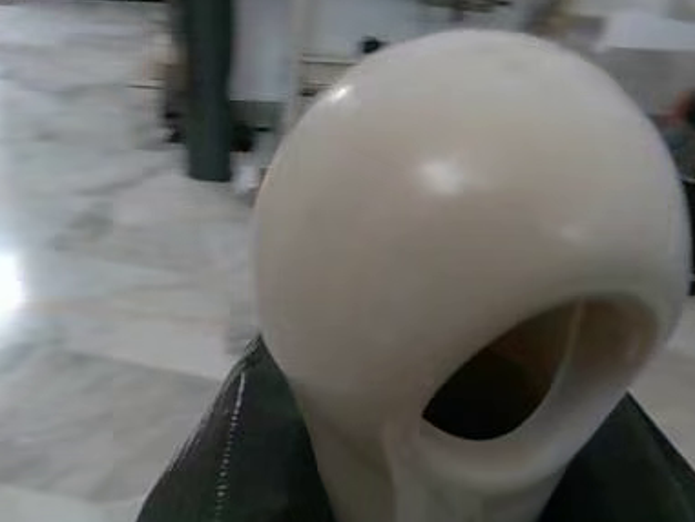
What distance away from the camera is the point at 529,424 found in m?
0.060

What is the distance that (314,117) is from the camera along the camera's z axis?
0.222 ft

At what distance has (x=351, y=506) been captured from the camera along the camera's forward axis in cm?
6.2

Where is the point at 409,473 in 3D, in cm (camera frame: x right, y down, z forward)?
(0.5, 1.7, 5.8)

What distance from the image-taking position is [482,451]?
0.196ft

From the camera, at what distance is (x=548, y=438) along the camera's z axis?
60 millimetres

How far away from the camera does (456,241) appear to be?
0.199ft

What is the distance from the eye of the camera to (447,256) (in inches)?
2.38

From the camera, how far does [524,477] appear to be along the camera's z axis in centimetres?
6.0

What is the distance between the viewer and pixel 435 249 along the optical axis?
6.1 cm
